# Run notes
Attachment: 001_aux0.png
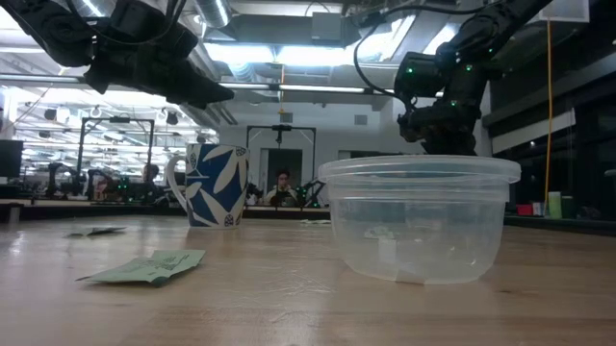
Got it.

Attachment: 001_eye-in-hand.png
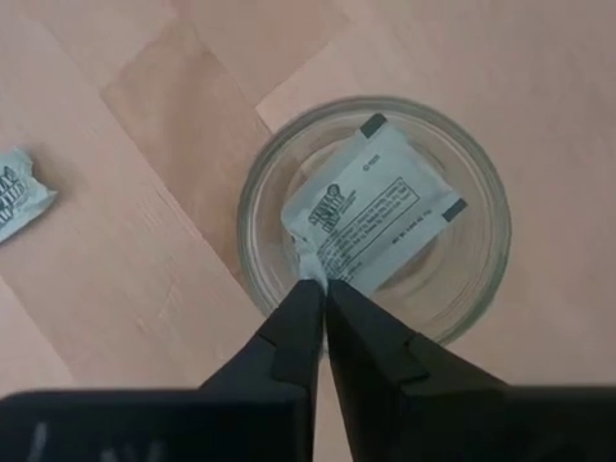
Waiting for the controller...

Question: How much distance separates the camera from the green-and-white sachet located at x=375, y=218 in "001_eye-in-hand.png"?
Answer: 0.105 meters

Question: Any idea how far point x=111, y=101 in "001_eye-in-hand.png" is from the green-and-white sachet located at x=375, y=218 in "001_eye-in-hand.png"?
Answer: 0.126 meters

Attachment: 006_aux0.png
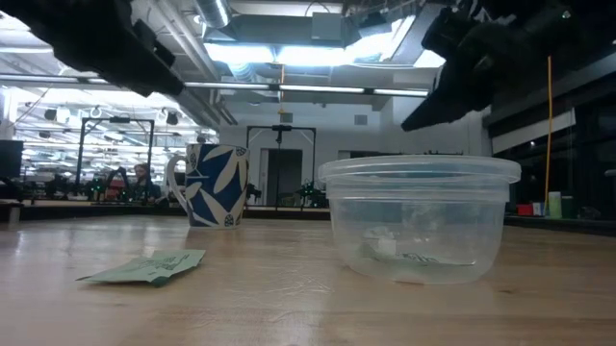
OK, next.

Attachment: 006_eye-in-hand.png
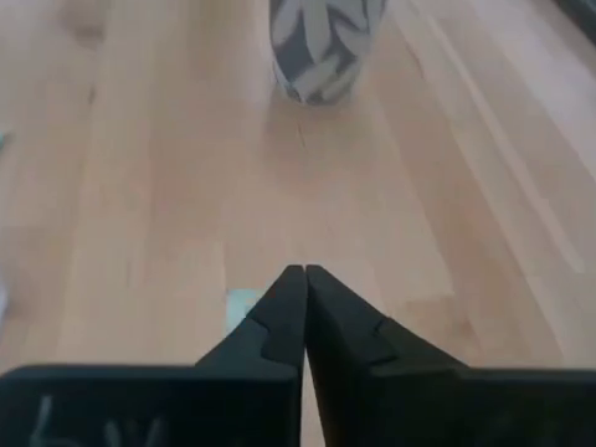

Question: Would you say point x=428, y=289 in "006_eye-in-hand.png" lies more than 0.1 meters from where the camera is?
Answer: yes

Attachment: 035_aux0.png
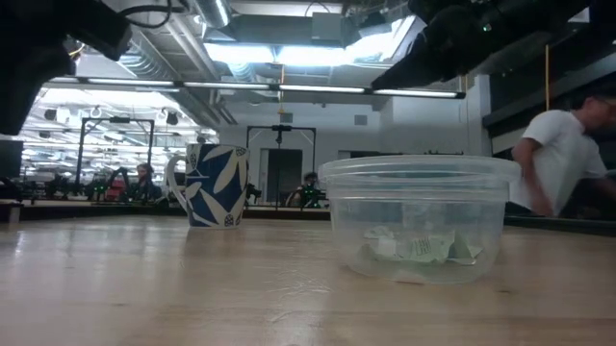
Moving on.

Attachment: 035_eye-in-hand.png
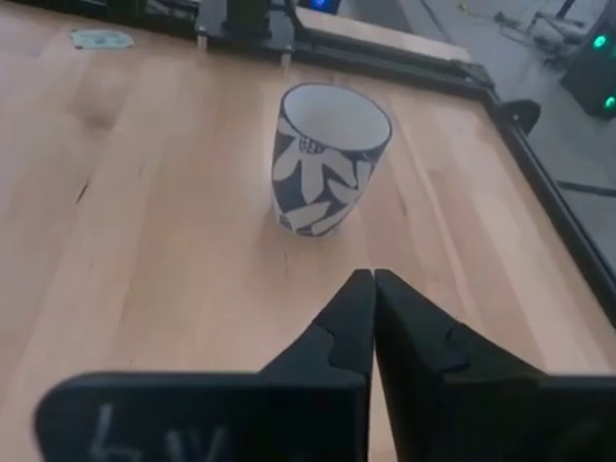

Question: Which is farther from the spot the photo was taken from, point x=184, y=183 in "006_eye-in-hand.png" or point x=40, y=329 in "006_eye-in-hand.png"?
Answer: point x=184, y=183 in "006_eye-in-hand.png"

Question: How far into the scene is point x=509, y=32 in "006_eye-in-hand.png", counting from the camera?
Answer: 0.426 meters

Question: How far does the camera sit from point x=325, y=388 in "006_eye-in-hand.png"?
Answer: 0.086 meters

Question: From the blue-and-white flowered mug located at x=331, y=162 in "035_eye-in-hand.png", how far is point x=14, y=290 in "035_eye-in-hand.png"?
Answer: 0.224 meters

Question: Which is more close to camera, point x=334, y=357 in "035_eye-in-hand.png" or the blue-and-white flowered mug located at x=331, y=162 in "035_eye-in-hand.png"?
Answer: point x=334, y=357 in "035_eye-in-hand.png"

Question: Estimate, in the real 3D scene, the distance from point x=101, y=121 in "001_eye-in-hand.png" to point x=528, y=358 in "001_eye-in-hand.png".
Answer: 0.190 meters

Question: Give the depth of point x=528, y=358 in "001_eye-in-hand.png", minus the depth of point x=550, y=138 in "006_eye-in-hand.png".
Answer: -0.187 meters

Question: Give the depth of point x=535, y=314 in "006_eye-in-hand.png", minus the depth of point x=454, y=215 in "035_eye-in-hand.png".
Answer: -0.181 meters

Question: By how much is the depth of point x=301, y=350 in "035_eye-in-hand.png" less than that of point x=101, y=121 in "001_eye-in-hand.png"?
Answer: 0.100 meters

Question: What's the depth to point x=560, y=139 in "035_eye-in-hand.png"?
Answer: 2.727 meters

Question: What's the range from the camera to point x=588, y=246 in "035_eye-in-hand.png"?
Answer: 0.427 meters

